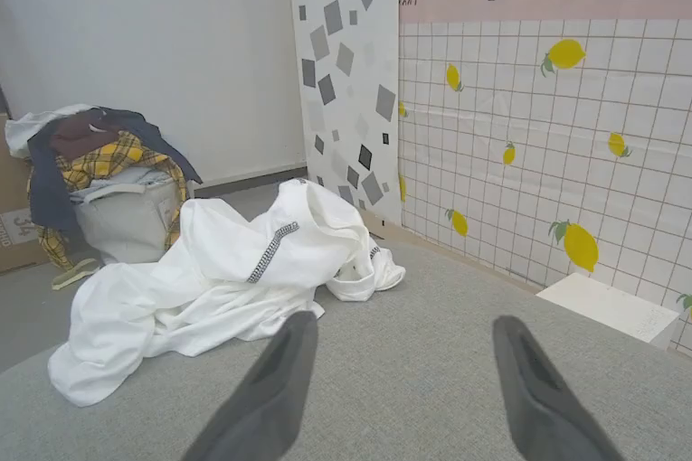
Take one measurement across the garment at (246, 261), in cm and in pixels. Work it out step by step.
Physical span ≈ 27.1 cm
Edge pixels: (70, 329), (361, 218)
Span in pixels = √((361 − 70)² + (329 − 218)²) = 311 px
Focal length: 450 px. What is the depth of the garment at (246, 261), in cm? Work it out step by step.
Depth = focal length × physical span / span in pixels = 450 × 27.1 / 311 = 39.2 cm
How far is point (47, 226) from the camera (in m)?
1.21
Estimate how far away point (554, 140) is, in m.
0.91
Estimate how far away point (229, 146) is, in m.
1.87
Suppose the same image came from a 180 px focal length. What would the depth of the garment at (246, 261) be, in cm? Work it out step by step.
Depth = focal length × physical span / span in pixels = 180 × 27.1 / 311 = 15.7 cm
